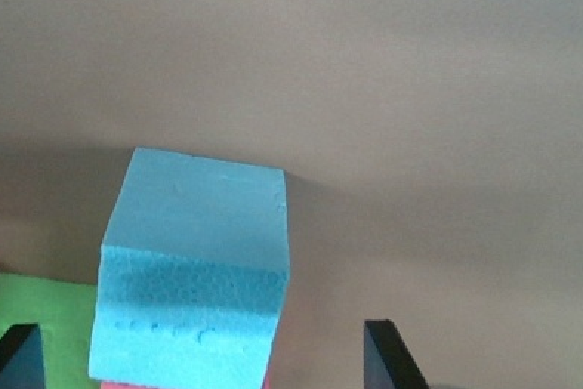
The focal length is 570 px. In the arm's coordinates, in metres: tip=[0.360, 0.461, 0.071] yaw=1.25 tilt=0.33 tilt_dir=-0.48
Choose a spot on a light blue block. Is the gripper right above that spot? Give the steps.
Light blue block: at (191, 274)
Spot straight below the gripper: (209, 300)
Gap right in the picture ~ -0.005 m
Gap up in the picture ~ 0.010 m
Picture right, in the arm's axes = (cos(yaw), sin(yaw)) = (cos(1.25), sin(1.25)) = (0.315, 0.949)
Picture up, in the arm's axes = (-sin(yaw), cos(yaw)) = (-0.949, 0.315)
Move = gap right * picture right + gap up * picture up = -0.005 * (0.315, 0.949) + 0.010 * (-0.949, 0.315) = (-0.011, -0.002) m
Goal = tip + move = (0.360, 0.461) + (-0.011, -0.002) = (0.349, 0.459) m
Distance to move = sqrt((-0.011)**2 + (-0.002)**2) = 0.011 m
Lined up (within 0.02 m)? 0.011 < 0.02, so yes
